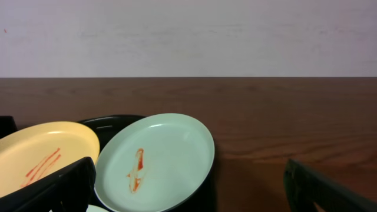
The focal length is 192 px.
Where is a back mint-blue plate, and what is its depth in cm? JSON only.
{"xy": [156, 160], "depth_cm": 30.5}
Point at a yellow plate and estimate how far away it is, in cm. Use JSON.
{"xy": [41, 156], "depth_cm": 32.3}
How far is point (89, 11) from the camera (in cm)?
54.7
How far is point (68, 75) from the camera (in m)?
0.670
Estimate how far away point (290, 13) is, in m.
0.494
